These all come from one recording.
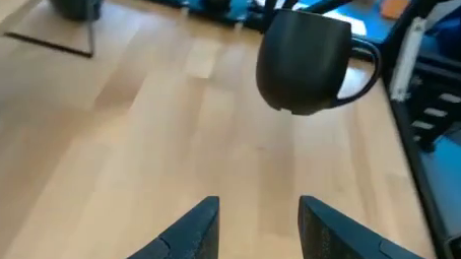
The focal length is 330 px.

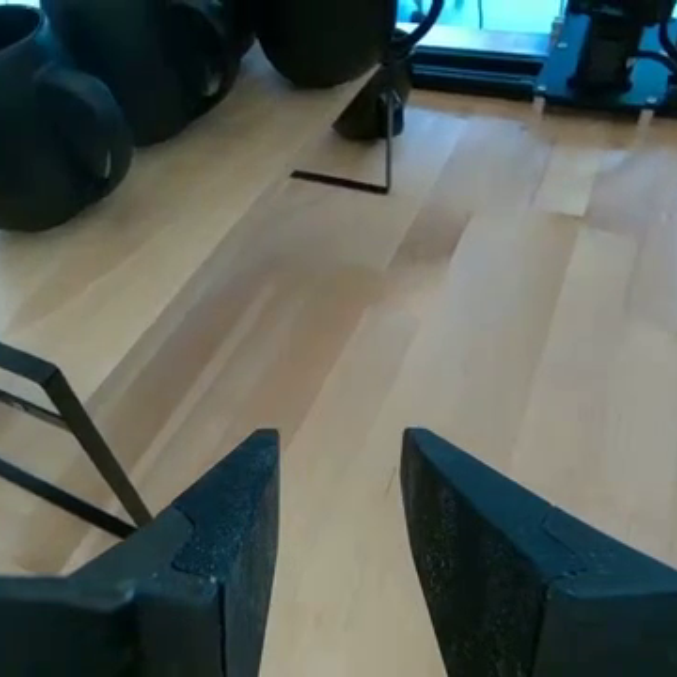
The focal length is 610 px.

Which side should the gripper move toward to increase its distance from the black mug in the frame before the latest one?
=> left
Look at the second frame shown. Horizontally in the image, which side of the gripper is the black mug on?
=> left
